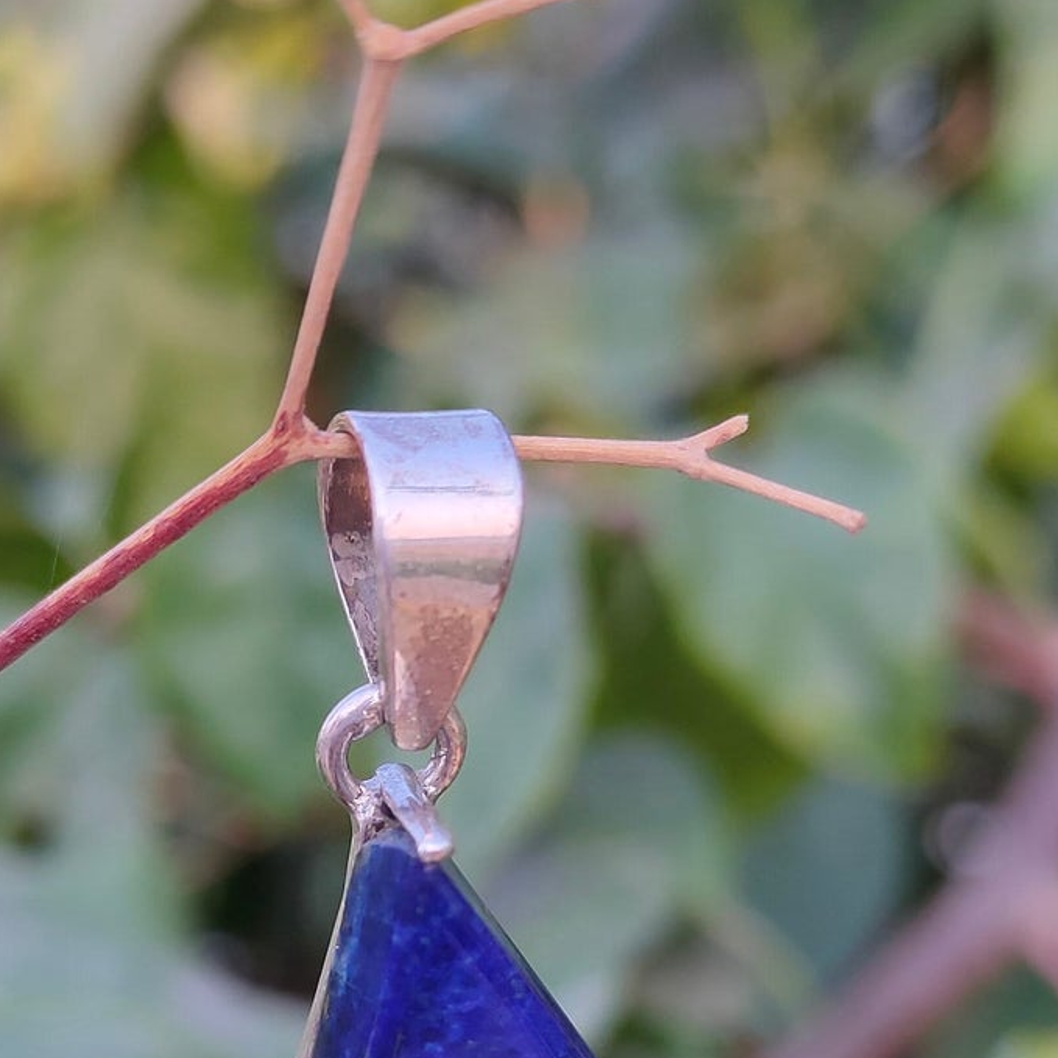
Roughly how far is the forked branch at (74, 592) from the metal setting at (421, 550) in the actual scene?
about 15 millimetres
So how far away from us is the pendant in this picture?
about 109 millimetres
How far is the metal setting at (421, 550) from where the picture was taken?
about 99 millimetres
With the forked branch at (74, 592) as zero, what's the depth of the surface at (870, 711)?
about 124 millimetres
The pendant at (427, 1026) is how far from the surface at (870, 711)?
about 113 millimetres
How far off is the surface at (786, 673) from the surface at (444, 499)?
about 122 millimetres
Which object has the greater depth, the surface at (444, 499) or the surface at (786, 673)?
the surface at (786, 673)
